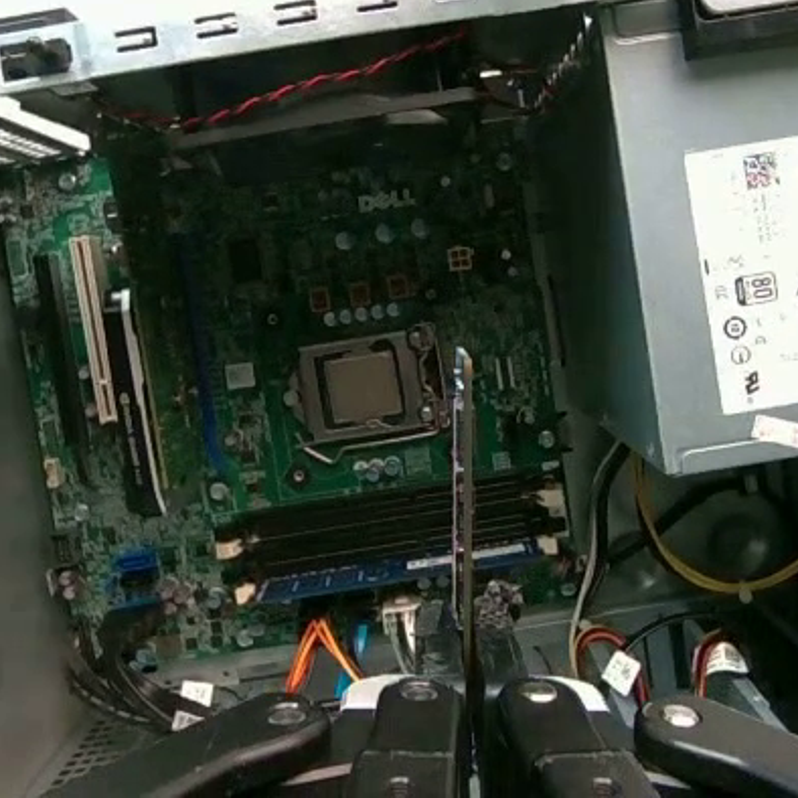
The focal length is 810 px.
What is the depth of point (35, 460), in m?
0.376
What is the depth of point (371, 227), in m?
0.377
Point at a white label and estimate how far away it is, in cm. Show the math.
Position in the image: (768, 235)
Edge pixels: (754, 145), (793, 401)
Span in the image = √((793 - 754)² + (401 - 145)²) = 259 px
Physical span ≈ 7.7 cm
Distance = focal length · physical span / span in the image = 810 · 7.7 / 259 = 24.1 cm
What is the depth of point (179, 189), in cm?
37.5
